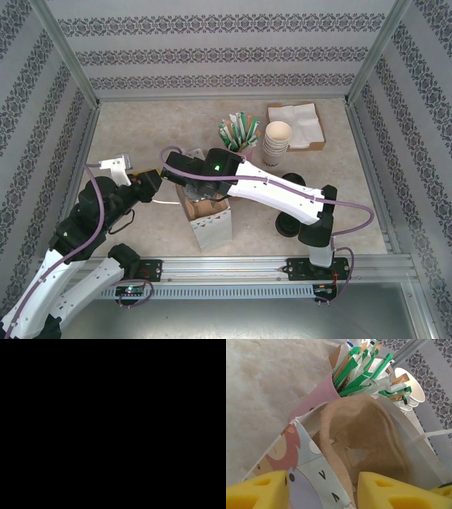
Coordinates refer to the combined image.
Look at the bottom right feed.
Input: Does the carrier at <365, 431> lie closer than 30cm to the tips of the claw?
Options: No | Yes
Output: Yes
